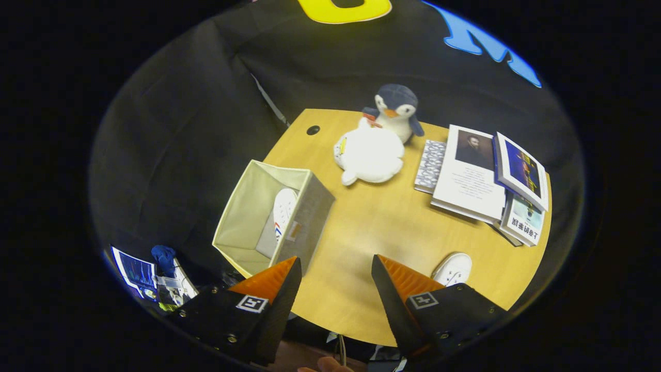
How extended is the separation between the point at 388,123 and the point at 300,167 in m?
0.331

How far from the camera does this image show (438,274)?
260 millimetres

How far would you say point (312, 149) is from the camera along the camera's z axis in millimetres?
588

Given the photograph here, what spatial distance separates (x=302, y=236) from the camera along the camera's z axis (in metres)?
0.326

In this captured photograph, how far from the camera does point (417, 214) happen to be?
372mm

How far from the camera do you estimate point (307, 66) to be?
473mm

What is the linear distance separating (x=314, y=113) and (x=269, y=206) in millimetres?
535

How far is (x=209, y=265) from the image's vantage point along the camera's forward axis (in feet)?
2.839

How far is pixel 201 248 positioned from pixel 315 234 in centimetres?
104.2

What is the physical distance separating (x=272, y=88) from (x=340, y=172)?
69.4 cm

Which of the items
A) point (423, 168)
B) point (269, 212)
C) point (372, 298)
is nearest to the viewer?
point (372, 298)

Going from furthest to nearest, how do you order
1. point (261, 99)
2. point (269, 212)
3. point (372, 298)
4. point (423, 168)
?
point (261, 99) > point (269, 212) > point (423, 168) > point (372, 298)

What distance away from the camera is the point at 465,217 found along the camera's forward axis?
0.323 meters

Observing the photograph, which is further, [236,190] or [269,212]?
[269,212]

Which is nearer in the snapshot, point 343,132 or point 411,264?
point 411,264

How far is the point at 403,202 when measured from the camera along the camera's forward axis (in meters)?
0.399

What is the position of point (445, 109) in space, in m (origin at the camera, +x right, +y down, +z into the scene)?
(0.352, -0.288, 0.380)

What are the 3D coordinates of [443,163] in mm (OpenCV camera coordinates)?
(246, -65, 318)

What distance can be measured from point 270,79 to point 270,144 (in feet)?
1.735

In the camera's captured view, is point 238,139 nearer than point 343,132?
No

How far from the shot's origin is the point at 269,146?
1.042 metres

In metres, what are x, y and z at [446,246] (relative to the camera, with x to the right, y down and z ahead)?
(0.266, 0.160, 0.306)

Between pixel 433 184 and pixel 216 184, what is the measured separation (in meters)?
1.047
